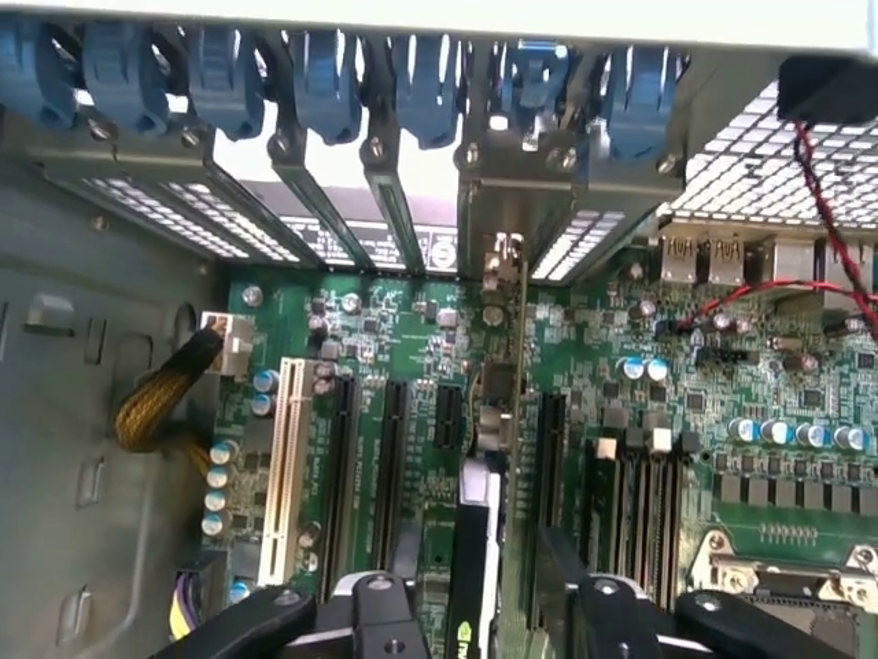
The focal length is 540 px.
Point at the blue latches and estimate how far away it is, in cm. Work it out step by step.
Pixel: (324, 74)
Edges: (294, 90), (357, 84)
Apparent size = √((357 - 294)² + (90 - 84)²) = 63 px
Real size ≈ 1.2 cm
Distance = focal length × real size / apparent size = 540 × 1.2 / 63 = 10.3 cm
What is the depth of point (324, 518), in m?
0.214
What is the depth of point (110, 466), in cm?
17.0
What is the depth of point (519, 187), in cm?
11.5
